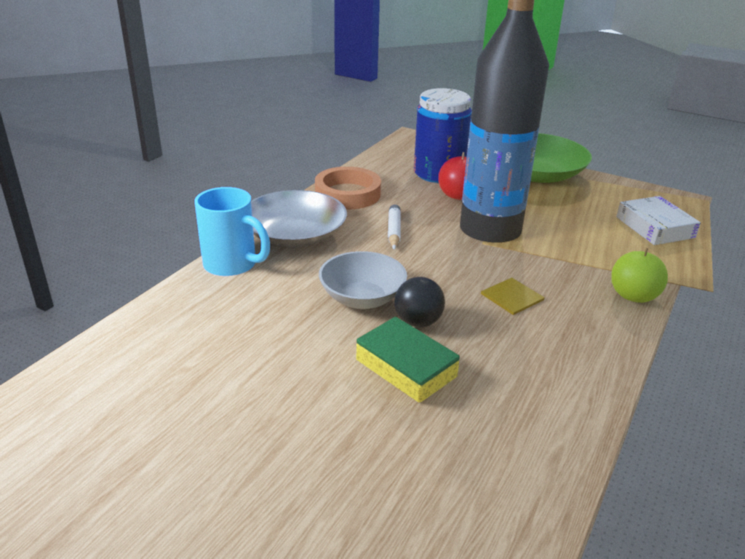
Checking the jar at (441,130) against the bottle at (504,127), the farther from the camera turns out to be the jar.
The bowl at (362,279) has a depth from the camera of 85.1cm.
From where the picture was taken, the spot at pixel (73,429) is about 63.7cm away.
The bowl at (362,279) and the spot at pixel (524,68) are 31.6cm apart.
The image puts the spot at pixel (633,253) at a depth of 82.0cm.
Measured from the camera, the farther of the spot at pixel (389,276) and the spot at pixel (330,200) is the spot at pixel (330,200).
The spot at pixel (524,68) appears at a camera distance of 81.7cm.
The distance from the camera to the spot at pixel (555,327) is 78.8cm.
